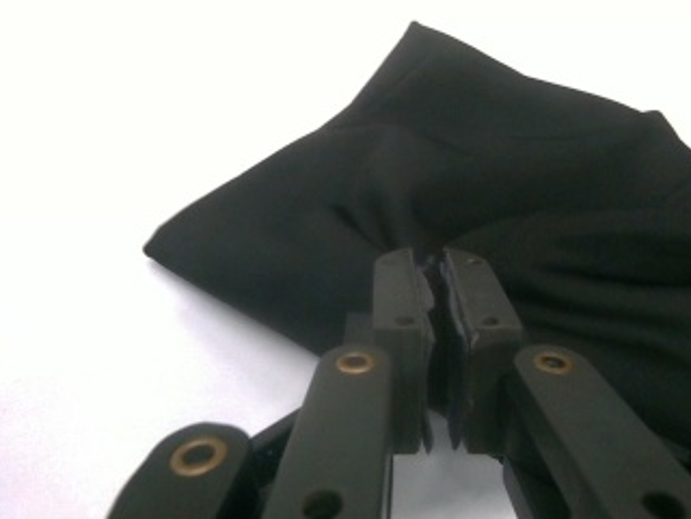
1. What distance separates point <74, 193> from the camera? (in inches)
Depth: 5.8in.
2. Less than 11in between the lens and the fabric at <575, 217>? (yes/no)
Yes
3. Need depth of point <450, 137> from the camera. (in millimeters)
Estimated at 182mm.
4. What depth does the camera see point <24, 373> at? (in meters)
Roughly 0.119m from the viewpoint.
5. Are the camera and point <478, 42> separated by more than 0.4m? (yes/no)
No
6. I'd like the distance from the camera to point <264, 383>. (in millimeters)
Its depth is about 126mm.
